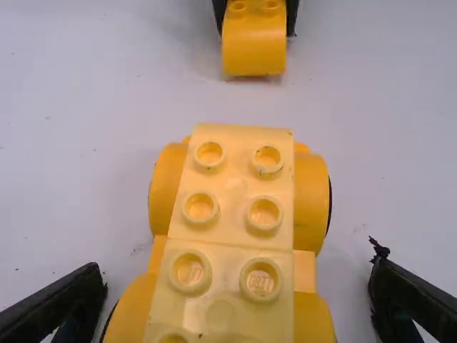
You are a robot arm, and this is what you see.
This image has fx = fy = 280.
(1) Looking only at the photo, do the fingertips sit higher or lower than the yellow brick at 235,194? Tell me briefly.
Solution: In the photo, the fingertips appear lower than the yellow brick at 235,194.
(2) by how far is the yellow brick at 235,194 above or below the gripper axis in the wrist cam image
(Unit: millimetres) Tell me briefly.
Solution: Approximately 36 mm up.
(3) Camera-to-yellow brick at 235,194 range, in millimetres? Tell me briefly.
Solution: Estimated at 73 mm.
